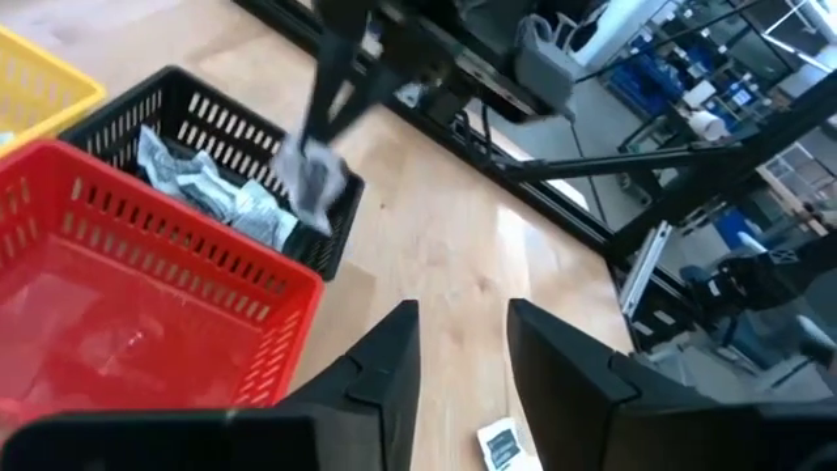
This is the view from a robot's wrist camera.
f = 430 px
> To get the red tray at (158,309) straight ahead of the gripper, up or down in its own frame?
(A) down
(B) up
A
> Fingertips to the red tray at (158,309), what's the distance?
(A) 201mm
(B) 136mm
A
